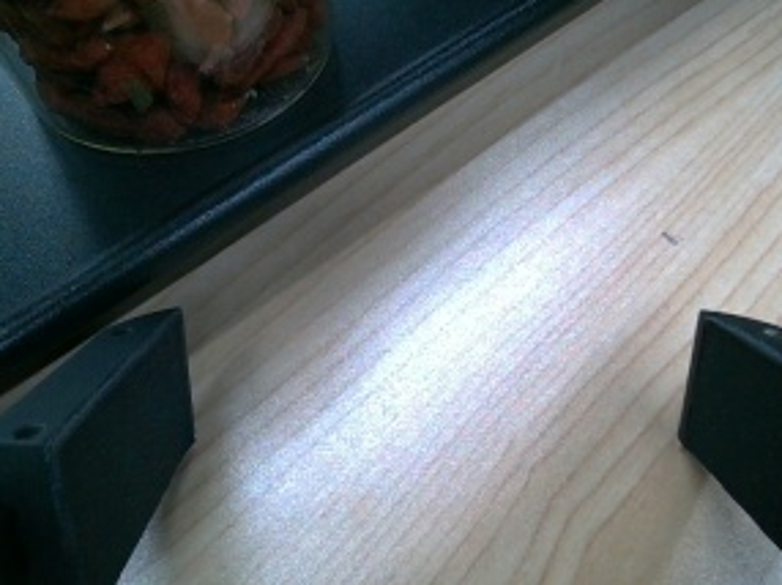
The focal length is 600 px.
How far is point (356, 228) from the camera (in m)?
0.12
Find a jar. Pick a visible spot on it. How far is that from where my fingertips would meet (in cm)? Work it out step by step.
Where the fingertips would meet: at (433, 343), depth ≈ 11.4 cm
Jar: at (159, 64), depth ≈ 9.9 cm
Forward = object depth − fingertip depth = 9.9 − 11.4 = -1.5 cm
Right of the fingertips ≈ -4.7 cm
Down from the fingertips ≈ -4.7 cm
Straight-line distance = √(forward² + right² + down²) = √((-1.5)² + (-4.7)² + (-4.7)²) = 6.8 cm
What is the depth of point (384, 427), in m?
0.10
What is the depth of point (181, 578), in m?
0.09
